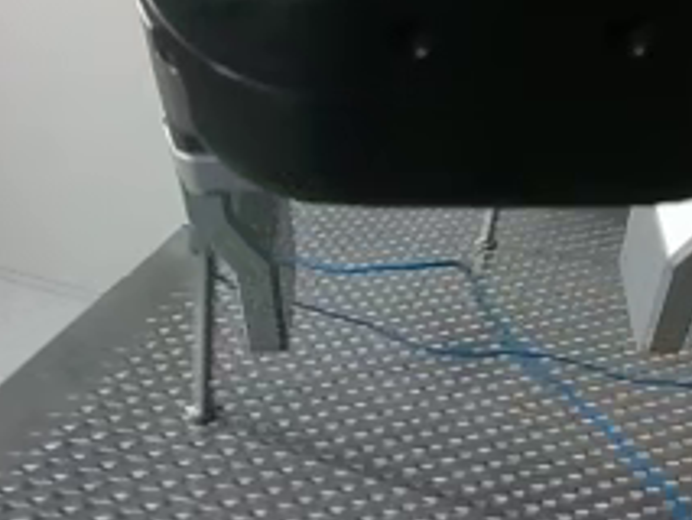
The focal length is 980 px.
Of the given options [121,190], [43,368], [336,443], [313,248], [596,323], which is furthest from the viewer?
[121,190]

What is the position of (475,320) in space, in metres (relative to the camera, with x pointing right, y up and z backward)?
(0.103, -0.048, -0.776)

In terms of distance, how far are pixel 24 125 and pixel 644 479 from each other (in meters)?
1.45

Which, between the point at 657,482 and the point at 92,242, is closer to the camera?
the point at 657,482

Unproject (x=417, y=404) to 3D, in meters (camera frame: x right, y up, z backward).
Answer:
(0.049, -0.100, -0.678)

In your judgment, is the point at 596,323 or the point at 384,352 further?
the point at 596,323

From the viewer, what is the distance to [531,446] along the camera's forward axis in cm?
64.8

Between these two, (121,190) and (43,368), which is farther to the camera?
(121,190)

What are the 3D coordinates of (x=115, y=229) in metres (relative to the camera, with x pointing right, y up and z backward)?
(-0.424, 0.056, -1.844)

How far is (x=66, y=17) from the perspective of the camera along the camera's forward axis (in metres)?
1.66

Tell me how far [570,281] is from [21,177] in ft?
4.27

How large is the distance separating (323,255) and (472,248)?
0.14 metres

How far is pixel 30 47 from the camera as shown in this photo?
5.616 feet

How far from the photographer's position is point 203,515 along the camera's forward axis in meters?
0.57

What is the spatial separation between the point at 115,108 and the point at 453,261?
102.2cm

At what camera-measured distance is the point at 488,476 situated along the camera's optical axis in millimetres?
620

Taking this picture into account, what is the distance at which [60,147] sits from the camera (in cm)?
179.4

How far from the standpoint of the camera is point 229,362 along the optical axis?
702mm

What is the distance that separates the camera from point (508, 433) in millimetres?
657

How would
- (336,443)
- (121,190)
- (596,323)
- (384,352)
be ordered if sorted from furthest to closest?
1. (121,190)
2. (596,323)
3. (384,352)
4. (336,443)

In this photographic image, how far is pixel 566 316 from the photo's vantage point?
0.79 m

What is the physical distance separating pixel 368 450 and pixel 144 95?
117.2 centimetres

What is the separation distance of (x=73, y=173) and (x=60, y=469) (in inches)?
50.80
